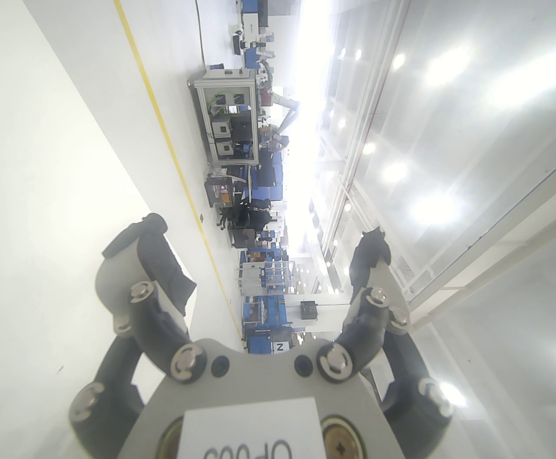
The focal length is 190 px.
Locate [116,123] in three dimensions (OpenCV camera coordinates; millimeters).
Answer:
(-1056, -730, 1357)

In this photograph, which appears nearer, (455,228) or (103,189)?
(103,189)

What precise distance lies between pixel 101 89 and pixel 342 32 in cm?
628.6

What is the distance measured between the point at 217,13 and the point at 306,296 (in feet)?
24.46

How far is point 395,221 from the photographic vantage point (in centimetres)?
495.5

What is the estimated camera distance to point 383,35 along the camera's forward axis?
12.900 ft

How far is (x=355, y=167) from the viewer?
18.963 feet

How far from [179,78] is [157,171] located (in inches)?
51.09

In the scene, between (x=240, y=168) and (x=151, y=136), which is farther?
(x=240, y=168)

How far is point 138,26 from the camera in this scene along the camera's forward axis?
1595mm

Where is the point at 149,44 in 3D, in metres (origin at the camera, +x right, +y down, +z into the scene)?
(-1.060, -1.654, 1.743)

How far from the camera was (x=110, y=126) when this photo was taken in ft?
4.26

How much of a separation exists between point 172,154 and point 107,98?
2.699 ft

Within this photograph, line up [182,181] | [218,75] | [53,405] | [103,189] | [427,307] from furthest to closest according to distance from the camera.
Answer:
1. [427,307]
2. [218,75]
3. [182,181]
4. [103,189]
5. [53,405]

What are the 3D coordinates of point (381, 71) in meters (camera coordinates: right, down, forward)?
(2.522, -3.455, 4.279)

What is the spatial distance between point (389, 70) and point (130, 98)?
5.29 meters

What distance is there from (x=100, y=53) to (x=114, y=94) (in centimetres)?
21.6

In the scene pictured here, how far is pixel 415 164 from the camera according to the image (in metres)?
4.12

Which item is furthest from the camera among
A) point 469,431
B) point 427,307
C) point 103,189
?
point 427,307

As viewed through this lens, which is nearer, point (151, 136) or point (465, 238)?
point (151, 136)

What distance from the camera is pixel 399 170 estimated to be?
4.51 metres

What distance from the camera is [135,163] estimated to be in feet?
5.04

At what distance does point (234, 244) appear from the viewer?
511.8cm
